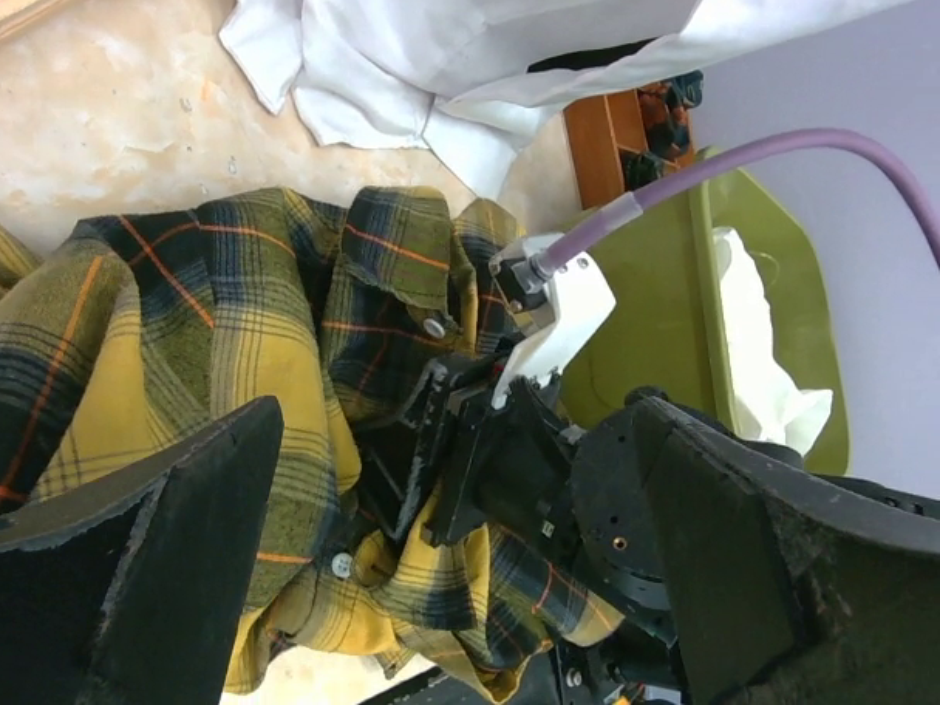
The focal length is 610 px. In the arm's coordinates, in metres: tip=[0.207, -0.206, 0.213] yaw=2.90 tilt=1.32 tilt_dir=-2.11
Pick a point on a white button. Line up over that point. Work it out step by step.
White button: pixel (343, 561)
Spot straight below the gripper: (138, 465)
Error right in the picture ~ 0.092 m
Error up in the picture ~ -0.044 m
Picture right, in the arm's axes = (cos(yaw), sin(yaw)) = (cos(2.90), sin(2.90)) = (-0.971, 0.239)
Picture up, in the arm's axes = (-sin(yaw), cos(yaw)) = (-0.239, -0.971)
Move = error right * picture right + error up * picture up = 0.092 * (-0.971, 0.239) + (-0.044) * (-0.239, -0.971) = (-0.079, 0.065) m
New position = tip + move = (0.207, -0.206) + (-0.079, 0.065) = (0.128, -0.141) m
Length of the move = sqrt((-0.079)**2 + 0.065**2) = 0.102 m
Lined up before the move (within 0.02 m)? 0.102 >= 0.02, so no
